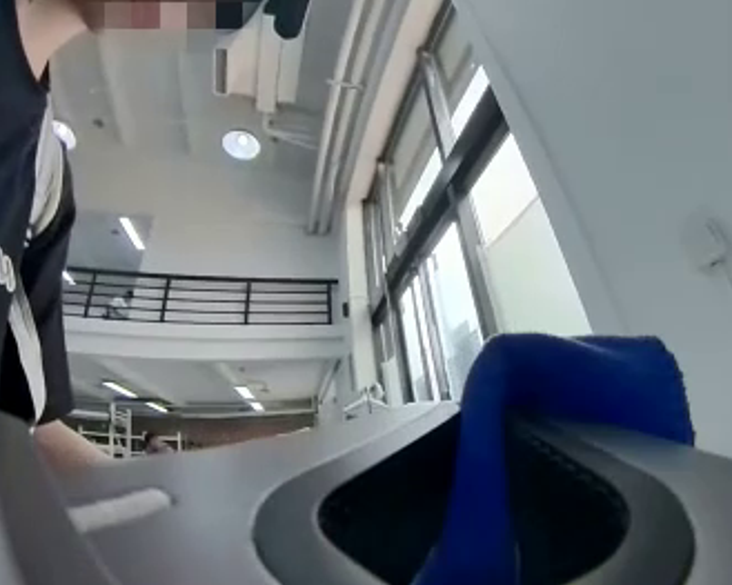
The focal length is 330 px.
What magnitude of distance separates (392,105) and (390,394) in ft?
11.04

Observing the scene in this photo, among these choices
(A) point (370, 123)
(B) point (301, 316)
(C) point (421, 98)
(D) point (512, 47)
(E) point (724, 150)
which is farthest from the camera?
(B) point (301, 316)

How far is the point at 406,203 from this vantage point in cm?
369.0

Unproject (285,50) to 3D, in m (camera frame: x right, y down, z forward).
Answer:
(-1.188, -2.914, 3.716)

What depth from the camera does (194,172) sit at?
5.72 meters

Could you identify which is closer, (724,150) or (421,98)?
(724,150)

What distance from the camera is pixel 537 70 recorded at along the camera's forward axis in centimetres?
89.7

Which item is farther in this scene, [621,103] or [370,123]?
[370,123]

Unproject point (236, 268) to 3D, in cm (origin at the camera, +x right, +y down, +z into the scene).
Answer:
(-205.9, -35.1, 556.1)

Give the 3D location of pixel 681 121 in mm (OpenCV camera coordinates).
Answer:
(640, -354, 435)

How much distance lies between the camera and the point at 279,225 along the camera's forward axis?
235.83 inches

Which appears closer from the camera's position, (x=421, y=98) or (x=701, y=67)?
(x=701, y=67)

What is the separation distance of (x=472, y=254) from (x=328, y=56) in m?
3.72

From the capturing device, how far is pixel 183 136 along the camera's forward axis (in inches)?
196.32

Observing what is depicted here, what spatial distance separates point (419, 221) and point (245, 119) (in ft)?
12.21

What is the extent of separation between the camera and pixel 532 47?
904 mm

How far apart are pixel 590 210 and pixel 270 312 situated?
5295 millimetres

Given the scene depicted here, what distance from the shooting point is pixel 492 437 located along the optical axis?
9.7 centimetres

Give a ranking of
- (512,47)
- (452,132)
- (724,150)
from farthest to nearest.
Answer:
(452,132) → (512,47) → (724,150)

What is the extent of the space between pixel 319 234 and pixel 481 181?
178.68 inches

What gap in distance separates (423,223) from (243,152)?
370.3 cm

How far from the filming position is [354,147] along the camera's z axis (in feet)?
14.76

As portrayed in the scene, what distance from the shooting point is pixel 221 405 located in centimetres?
702.8
